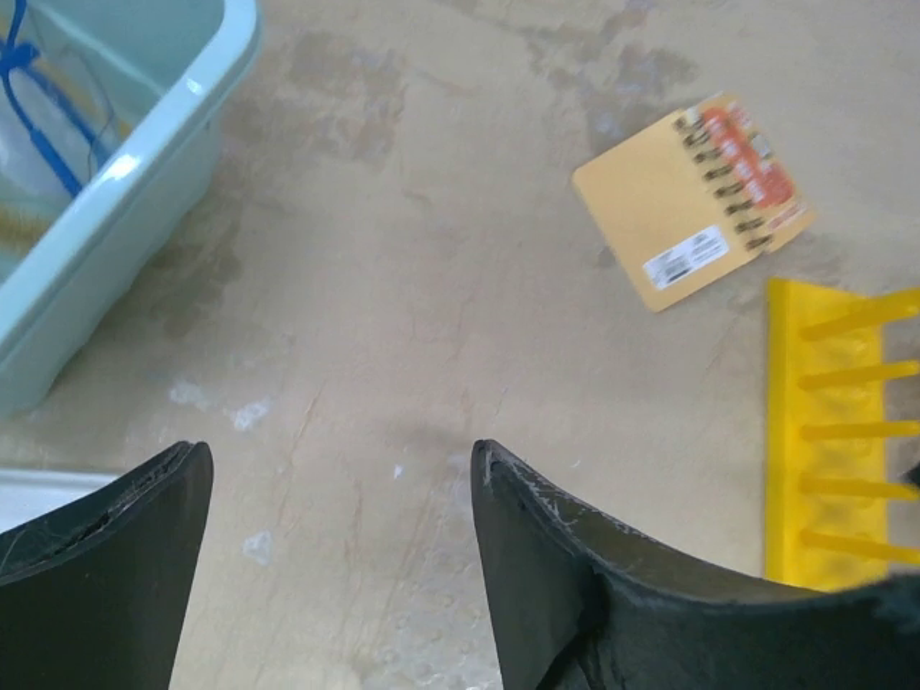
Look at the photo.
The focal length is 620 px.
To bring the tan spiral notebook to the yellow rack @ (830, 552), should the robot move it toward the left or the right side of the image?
right
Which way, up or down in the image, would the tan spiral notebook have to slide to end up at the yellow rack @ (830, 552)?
down
